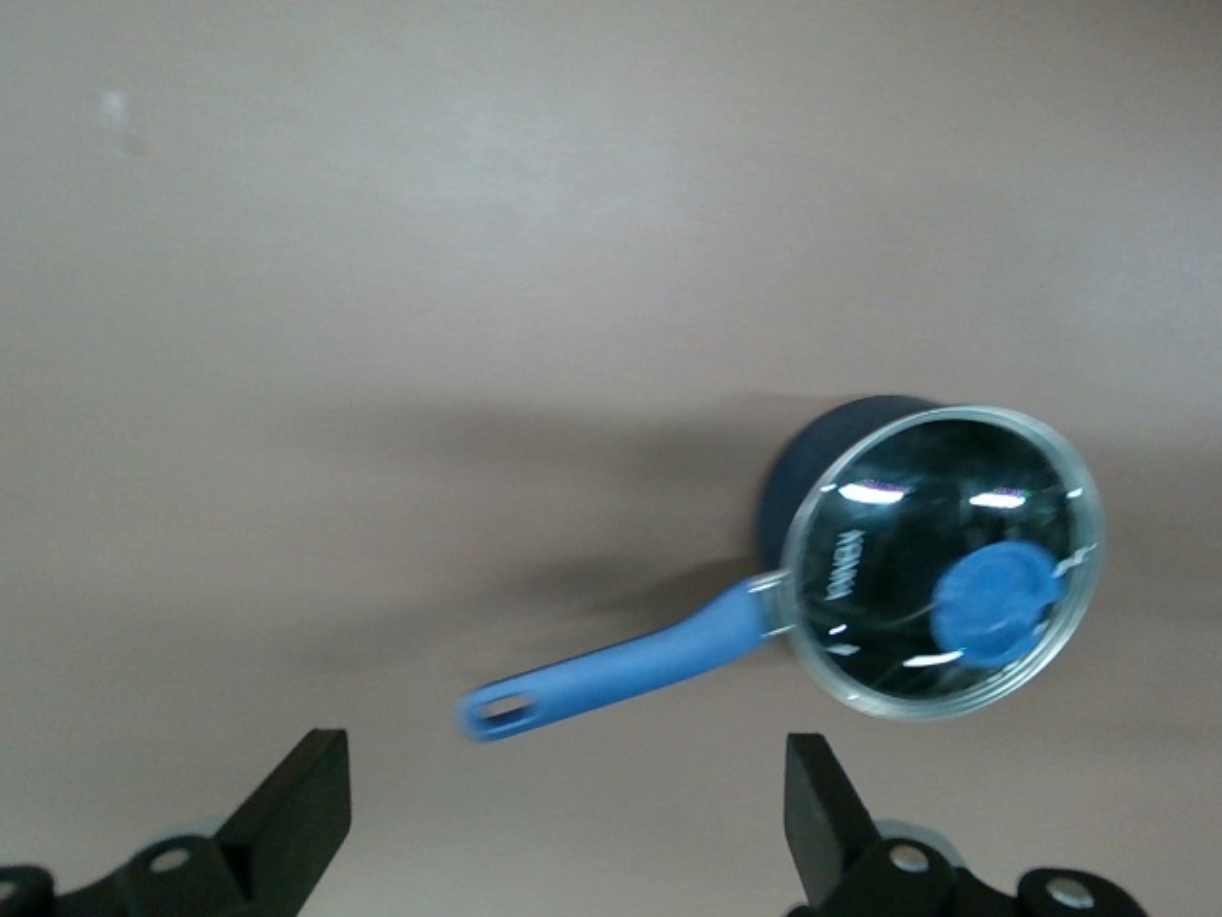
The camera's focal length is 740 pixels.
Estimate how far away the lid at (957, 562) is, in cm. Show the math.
Actual size ≈ 16.6 cm
Endpoints: (785, 562), (1096, 562)
Size in pixels = 1096 - 785 = 311 px
Distance = focal length * actual size / size in pixels = 740 * 16.6 / 311 = 39.5 cm
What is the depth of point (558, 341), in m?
0.419
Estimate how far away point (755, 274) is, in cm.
41.9
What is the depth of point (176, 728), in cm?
45.9
